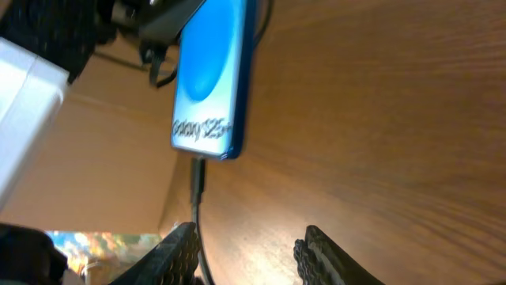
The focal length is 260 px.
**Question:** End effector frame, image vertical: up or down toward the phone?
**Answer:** Up

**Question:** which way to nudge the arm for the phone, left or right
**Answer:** Left

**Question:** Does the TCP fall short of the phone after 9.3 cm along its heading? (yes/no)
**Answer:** No

